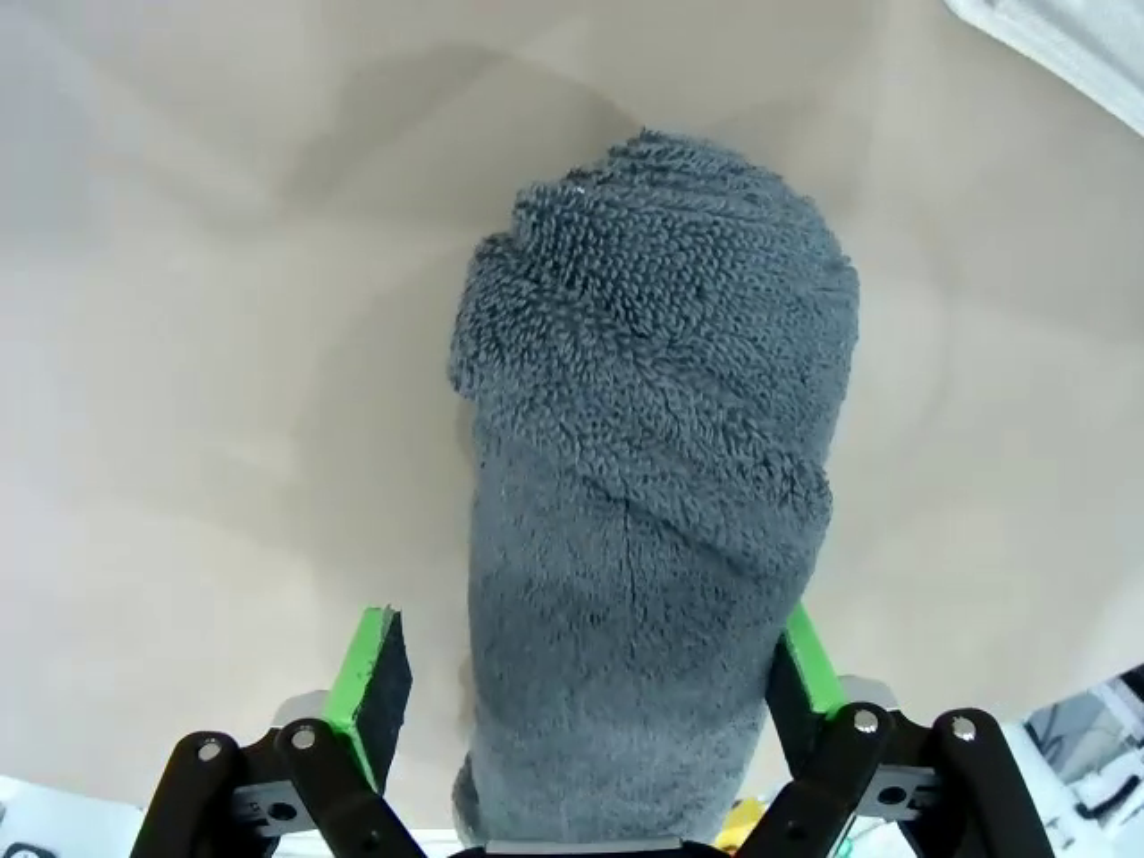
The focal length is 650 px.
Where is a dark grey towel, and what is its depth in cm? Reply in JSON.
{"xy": [655, 538], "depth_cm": 10.9}
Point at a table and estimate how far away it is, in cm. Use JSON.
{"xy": [217, 447], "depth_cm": 15.2}
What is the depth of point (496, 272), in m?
0.111
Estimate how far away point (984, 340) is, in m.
0.186
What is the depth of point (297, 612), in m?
0.175
